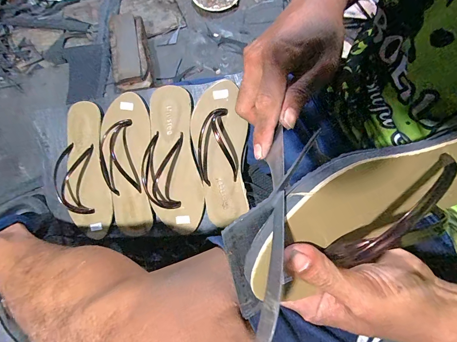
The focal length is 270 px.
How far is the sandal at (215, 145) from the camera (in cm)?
44.3
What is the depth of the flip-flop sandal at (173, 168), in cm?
45.0
